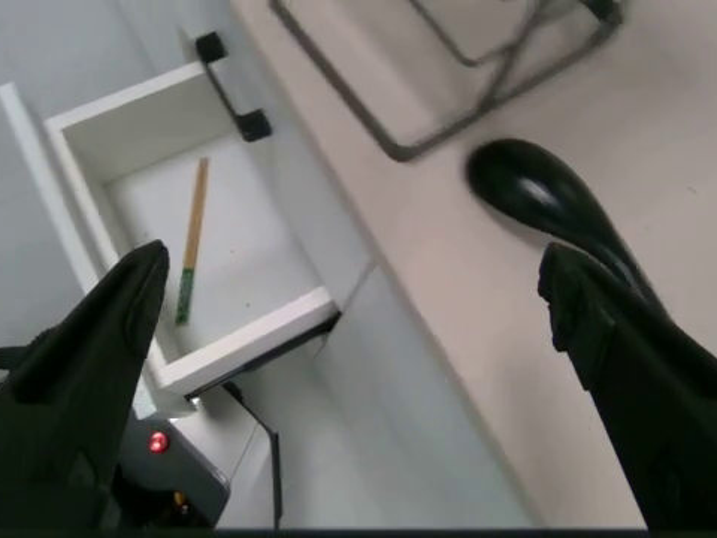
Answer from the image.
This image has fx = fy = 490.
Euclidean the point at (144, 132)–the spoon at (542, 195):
0.522 m
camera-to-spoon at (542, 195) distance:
0.216 m
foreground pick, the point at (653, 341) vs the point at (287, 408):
The point at (653, 341)
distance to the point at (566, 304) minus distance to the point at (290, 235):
-0.540 m
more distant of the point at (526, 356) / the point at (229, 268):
The point at (229, 268)
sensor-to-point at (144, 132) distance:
0.581 m
